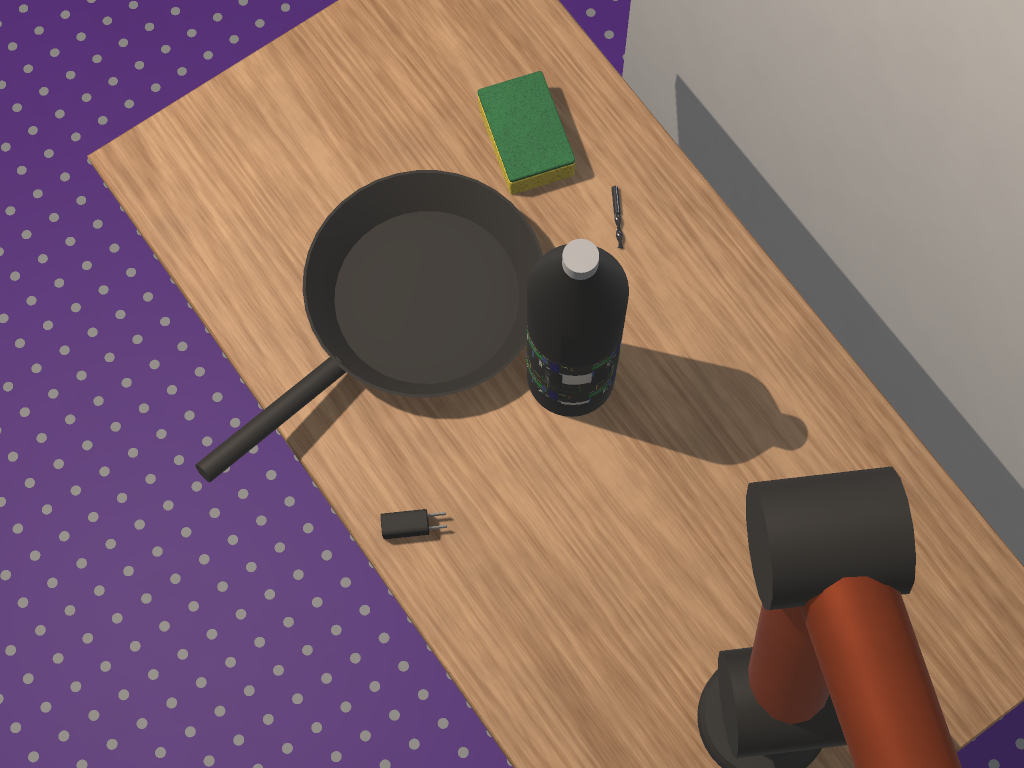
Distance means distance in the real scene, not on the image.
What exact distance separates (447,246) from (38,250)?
1.171m

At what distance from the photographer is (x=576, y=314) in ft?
4.635

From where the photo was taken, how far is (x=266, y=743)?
241.6 centimetres

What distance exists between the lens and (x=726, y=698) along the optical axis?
141.6 cm

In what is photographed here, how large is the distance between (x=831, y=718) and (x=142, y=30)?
6.099 feet

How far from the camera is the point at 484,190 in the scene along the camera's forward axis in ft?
5.520

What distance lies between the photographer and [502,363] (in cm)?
162.9

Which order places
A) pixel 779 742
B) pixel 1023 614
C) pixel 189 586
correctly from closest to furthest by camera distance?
pixel 779 742 < pixel 1023 614 < pixel 189 586

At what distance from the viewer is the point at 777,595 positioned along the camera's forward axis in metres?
1.129

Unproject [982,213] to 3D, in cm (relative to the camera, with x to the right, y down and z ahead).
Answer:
(50.2, -18.2, 179.2)

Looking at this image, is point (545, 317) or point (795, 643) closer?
point (795, 643)

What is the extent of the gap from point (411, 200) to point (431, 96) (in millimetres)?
129

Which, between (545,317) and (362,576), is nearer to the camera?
(545,317)

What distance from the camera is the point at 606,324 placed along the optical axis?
1.429 metres

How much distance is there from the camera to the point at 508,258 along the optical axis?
66.95 inches

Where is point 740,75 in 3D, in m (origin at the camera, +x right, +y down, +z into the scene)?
(0.289, -0.391, 2.126)

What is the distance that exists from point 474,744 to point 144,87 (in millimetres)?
1187

